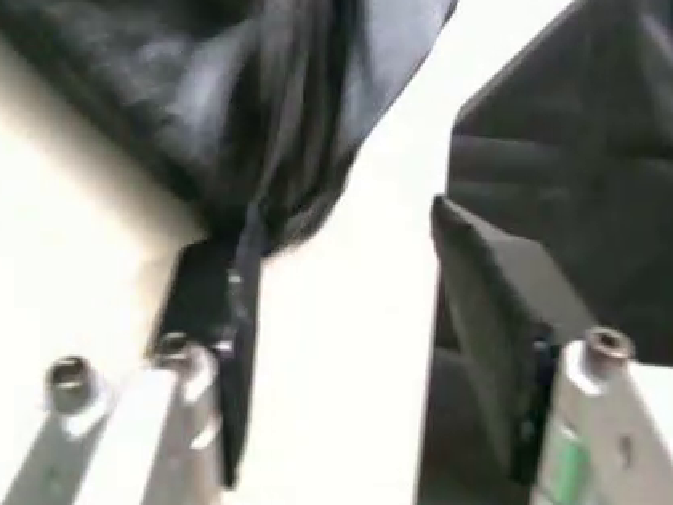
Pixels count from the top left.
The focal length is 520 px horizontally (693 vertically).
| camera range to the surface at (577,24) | 36.0 cm |
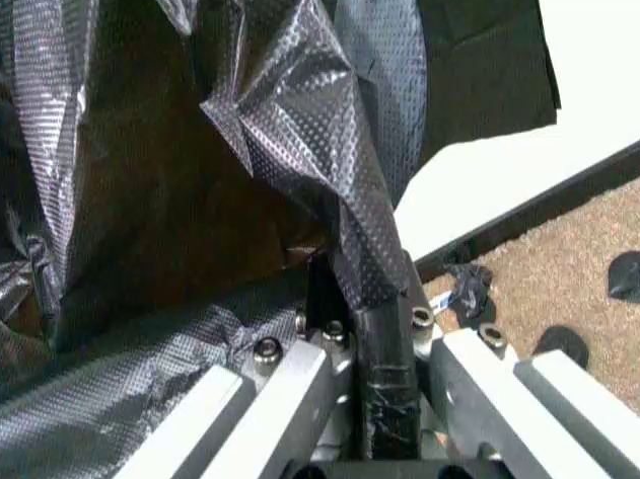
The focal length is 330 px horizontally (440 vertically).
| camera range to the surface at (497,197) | 53.9 cm |
